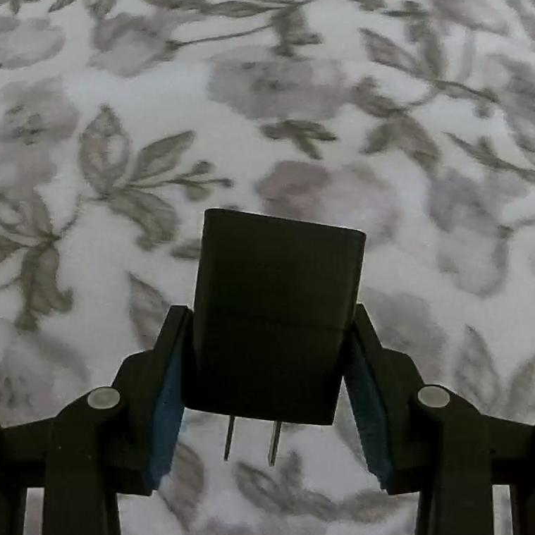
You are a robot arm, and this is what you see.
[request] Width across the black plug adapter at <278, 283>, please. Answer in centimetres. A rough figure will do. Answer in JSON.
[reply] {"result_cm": 4}
